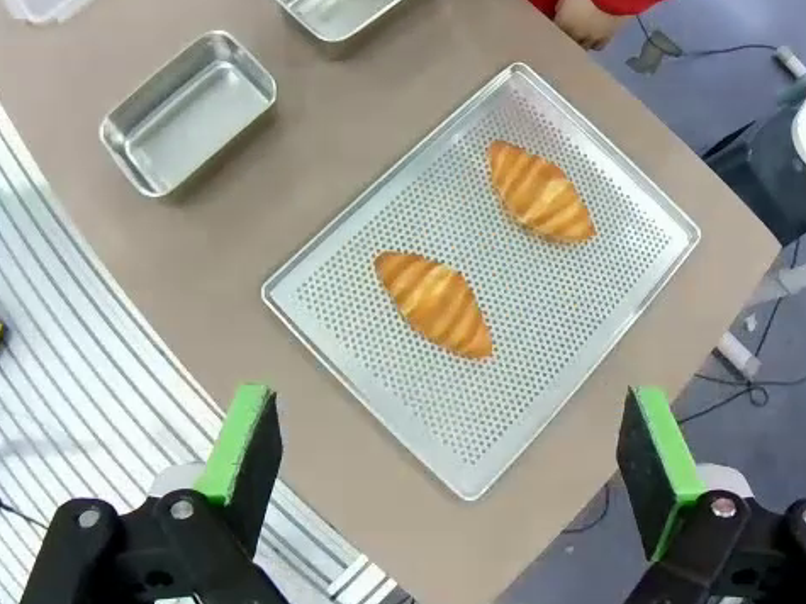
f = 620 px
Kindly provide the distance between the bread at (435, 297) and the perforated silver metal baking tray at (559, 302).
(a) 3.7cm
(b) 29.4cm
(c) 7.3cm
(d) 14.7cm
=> (d)
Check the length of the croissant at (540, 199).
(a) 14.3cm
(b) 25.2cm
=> (a)
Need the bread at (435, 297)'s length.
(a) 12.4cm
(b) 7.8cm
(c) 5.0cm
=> (a)
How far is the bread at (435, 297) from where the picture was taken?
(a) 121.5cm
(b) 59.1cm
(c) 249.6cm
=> (b)
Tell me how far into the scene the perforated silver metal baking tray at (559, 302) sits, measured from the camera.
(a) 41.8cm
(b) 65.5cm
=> (b)
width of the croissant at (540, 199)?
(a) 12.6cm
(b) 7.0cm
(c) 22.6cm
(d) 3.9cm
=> (b)
